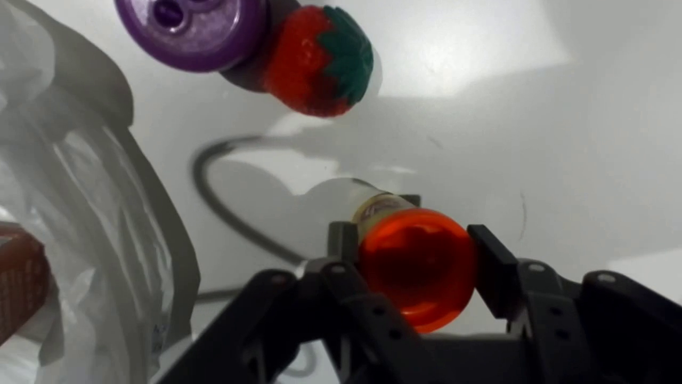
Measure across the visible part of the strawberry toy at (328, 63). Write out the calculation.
Actual size ≈ 3.9 cm
Edge pixels: (275, 43), (369, 79)
Size in pixels = √((369 - 275)² + (79 - 43)²) = 101 px
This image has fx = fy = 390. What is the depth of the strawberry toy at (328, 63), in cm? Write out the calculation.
Distance = focal length · actual size / size in pixels = 390 · 3.9 / 101 = 15.1 cm
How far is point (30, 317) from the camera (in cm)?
19.2
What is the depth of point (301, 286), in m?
0.12
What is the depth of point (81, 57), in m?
0.17
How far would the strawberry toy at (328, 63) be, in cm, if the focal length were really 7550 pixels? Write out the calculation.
Distance = focal length · actual size / size in pixels = 7550 · 3.9 / 101 = 291.5 cm
